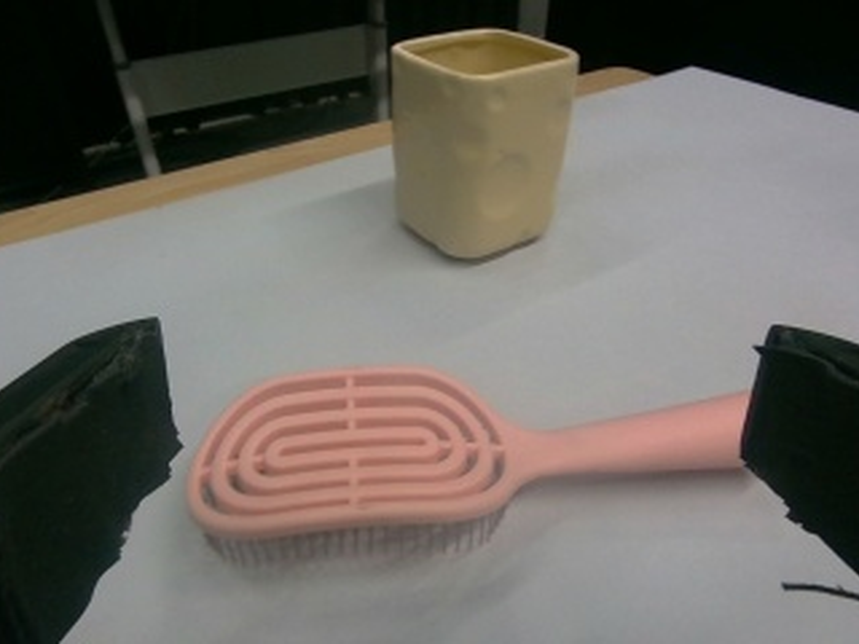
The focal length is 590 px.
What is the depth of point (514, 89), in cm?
28.9
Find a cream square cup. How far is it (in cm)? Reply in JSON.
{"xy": [484, 81], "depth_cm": 28.0}
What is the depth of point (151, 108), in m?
1.572
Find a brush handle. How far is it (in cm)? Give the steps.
Position in the image: (685, 436)
Edges: (626, 415), (636, 471)
Size in pixels = sqrt((636 - 626)**2 + (471 - 415)**2) = 57 px
Physical size ~ 2.1 cm
Depth = focal length * physical size / size in pixels = 590 * 2.1 / 57 = 21.7 cm
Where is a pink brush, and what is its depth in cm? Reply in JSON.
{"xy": [358, 460], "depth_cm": 20.1}
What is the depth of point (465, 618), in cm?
19.2
